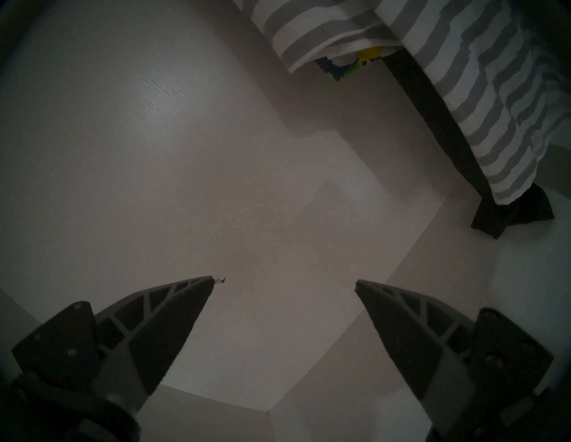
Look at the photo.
In terms of distance from the camera, does pixel (x=348, y=317) exceed pixel (x=162, y=117)? Answer: yes
Give the depth of pixel (x=233, y=119) relative to the camera. Roughly is fine. Answer: 286 mm
Distance, pixel (x=432, y=209) to pixel (x=162, y=117)? Roughly is fine. Answer: 532 mm
How far off is pixel (x=265, y=149) from whoever took this picture? Roughly is fine. Answer: 310 mm
Range to pixel (x=206, y=214)? Roughly is fine. Answer: 308 mm
What's the distance from my viewpoint to pixel (x=432, y=209)? Roughly is fine. Answer: 450 mm
